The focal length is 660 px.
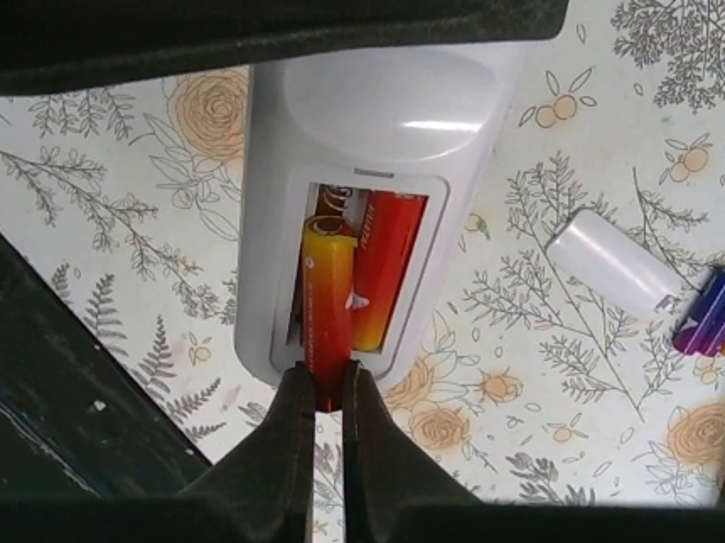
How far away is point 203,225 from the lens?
11.15 inches

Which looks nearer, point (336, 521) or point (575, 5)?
point (575, 5)

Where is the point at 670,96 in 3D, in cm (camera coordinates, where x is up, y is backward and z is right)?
(6.8, -26.5, 12.0)

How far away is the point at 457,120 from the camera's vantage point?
0.105 metres

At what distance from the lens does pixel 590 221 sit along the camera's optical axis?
285 mm

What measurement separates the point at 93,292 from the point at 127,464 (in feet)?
0.349

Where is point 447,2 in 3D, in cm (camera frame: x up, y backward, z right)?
(3.4, -8.4, 1.1)

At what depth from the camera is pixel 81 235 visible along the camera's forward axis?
0.284 meters

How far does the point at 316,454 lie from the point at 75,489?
0.135 m

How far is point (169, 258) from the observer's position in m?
0.290

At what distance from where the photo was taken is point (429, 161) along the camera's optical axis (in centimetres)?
11.0

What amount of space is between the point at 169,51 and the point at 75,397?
29.0 cm

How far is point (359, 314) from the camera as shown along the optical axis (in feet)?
0.445

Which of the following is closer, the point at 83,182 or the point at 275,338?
the point at 275,338

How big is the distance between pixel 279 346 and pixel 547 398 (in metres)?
0.221

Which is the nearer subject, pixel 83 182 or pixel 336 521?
pixel 83 182

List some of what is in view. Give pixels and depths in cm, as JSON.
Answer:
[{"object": "white battery cover", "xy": [612, 262], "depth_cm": 29.1}]

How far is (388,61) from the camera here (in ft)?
0.324
